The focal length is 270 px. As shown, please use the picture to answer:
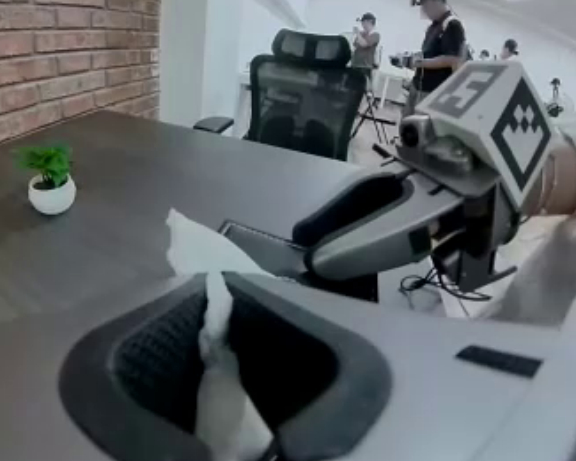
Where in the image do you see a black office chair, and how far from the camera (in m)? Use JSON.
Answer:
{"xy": [303, 107], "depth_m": 1.119}

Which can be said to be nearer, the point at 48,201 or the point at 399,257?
the point at 399,257

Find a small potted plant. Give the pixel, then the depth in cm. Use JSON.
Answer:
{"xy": [54, 181], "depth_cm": 25.2}

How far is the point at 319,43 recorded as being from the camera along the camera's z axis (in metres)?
1.084

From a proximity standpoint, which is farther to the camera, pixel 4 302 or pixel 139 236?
pixel 139 236

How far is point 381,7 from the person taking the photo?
12.756 ft

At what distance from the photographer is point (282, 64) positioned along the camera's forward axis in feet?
3.532

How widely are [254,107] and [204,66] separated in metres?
0.341

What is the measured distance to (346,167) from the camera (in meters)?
0.612

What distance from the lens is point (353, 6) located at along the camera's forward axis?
3.930 metres

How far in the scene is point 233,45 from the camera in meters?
1.001

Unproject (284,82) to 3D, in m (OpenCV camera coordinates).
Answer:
(0.011, -0.657, 1.094)

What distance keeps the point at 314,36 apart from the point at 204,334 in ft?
4.498

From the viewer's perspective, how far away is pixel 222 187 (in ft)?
1.429

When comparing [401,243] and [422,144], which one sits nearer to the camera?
[401,243]

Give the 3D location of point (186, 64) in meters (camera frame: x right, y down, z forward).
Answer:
(-0.358, -0.611, 0.810)

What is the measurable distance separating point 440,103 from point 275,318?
0.633 feet

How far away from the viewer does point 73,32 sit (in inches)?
15.35

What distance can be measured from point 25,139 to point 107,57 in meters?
0.368
